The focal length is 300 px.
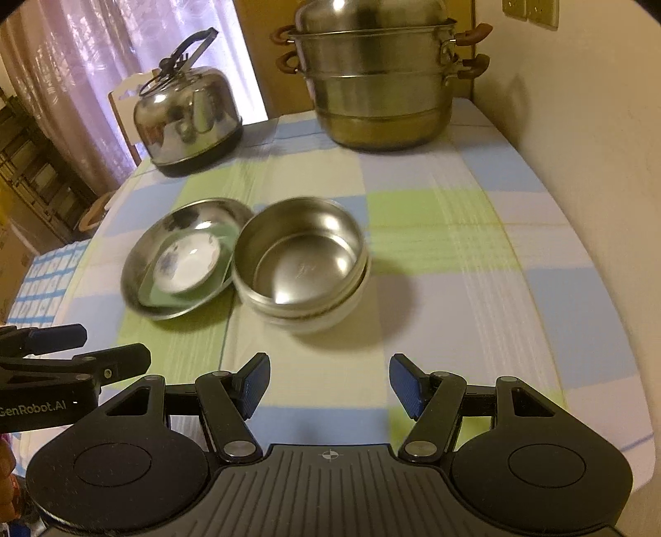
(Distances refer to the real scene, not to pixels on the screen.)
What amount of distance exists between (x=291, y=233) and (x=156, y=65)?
1573 millimetres

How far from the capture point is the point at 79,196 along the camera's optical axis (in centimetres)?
169.0

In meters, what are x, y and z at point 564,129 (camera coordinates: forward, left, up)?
(0.300, -0.334, 0.221)

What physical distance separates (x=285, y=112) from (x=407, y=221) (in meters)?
0.472

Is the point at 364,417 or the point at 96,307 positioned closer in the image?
the point at 364,417

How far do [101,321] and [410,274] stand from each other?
43.4 cm

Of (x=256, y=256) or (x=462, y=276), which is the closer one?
(x=256, y=256)

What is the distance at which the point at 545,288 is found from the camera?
0.284 meters

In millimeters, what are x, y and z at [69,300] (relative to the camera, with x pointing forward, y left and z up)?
(411, 470, -27)

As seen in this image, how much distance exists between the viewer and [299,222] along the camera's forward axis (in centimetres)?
29.9

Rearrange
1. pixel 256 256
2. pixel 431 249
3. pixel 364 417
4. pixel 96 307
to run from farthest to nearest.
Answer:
pixel 96 307 → pixel 431 249 → pixel 256 256 → pixel 364 417

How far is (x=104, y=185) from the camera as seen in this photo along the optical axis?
1.701 metres

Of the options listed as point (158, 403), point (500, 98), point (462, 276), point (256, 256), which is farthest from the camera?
point (500, 98)

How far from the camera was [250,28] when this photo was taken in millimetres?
468

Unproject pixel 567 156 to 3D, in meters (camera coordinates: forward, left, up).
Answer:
(0.312, -0.338, 0.182)

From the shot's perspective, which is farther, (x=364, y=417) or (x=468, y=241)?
(x=468, y=241)

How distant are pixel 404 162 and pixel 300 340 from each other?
0.328 m

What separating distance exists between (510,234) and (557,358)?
0.168 m

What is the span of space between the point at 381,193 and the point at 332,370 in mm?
259

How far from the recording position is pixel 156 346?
329mm

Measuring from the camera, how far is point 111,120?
128.2cm

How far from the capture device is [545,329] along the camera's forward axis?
0.845 feet

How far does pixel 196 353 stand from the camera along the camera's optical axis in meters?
0.316
